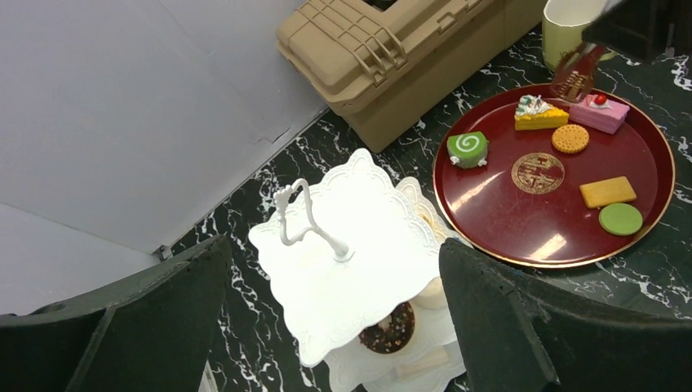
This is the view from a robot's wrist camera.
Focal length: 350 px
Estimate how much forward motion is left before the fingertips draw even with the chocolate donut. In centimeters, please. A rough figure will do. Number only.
4
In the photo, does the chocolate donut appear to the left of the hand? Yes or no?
no
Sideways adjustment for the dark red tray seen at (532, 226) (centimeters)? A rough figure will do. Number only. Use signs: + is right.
28
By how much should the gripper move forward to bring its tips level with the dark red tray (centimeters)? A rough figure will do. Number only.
21
